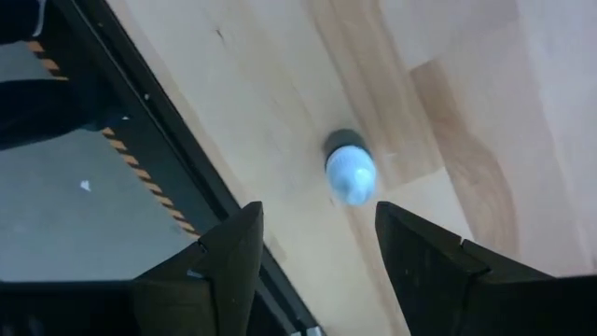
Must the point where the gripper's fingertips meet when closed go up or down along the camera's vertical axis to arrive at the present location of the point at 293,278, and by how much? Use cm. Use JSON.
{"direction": "down", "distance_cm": 4.3}

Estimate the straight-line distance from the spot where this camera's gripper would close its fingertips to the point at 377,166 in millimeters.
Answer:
44

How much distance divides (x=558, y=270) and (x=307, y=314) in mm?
133

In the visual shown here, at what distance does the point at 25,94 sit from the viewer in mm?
137

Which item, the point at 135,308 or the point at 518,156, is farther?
the point at 518,156

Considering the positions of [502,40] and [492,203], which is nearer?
[502,40]

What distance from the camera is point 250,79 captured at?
0.425 feet

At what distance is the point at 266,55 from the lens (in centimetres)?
12.5

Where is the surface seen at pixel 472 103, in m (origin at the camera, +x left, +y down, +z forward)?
(-0.073, -0.027, 0.126)

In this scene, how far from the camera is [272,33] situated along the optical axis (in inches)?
4.80

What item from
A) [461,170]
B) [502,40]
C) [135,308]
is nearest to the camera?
[135,308]

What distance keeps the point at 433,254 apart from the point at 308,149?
7.7cm

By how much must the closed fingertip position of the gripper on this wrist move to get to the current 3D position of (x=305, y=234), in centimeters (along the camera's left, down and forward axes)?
(0.6, 1.6, 4.7)

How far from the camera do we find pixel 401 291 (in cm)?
9.1

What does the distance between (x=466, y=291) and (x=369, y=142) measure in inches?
3.24

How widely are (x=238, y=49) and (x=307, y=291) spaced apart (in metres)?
0.130

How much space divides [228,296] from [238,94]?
0.089 m

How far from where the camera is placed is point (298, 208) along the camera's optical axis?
151mm

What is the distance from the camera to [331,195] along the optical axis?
0.482 ft

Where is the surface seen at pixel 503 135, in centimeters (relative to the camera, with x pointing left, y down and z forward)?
(-8.9, -1.3, 12.9)

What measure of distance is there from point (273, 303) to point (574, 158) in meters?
0.164

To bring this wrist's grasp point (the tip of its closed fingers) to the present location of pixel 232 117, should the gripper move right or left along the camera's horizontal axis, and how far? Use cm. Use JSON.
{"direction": "left", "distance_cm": 4.0}

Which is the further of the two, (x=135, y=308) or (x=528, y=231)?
(x=528, y=231)

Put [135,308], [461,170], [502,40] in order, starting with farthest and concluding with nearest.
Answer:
[461,170]
[502,40]
[135,308]

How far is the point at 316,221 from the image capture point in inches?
6.02

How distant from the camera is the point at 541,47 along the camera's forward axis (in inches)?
4.56

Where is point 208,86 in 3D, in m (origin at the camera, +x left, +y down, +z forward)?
(0.039, -0.035, 0.132)
